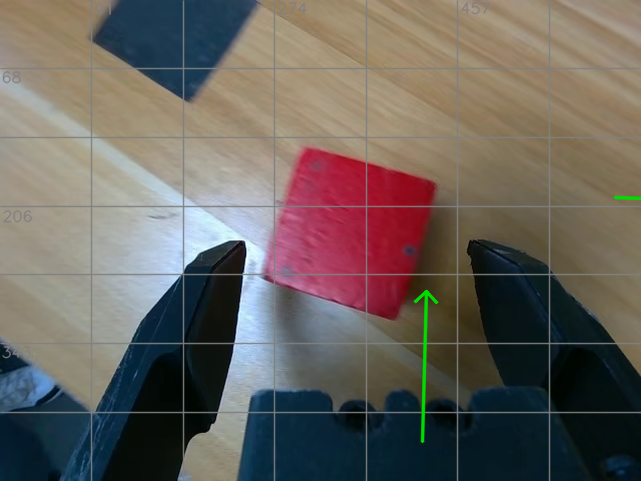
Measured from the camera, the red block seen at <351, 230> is 0.109 m away.
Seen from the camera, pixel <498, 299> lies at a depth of 0.105 m.
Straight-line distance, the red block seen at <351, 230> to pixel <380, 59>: 0.081 m.
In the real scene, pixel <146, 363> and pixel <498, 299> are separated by 0.087 m, point to point.
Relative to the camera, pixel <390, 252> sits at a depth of 0.107 m.
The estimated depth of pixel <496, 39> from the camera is 0.148 m.
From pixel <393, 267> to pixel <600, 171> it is 0.094 m.
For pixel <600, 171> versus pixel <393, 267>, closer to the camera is pixel <393, 267>.
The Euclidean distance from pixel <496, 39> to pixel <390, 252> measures 0.101 m.
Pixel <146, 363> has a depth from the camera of 0.074 m.
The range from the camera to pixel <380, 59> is 0.151 m.
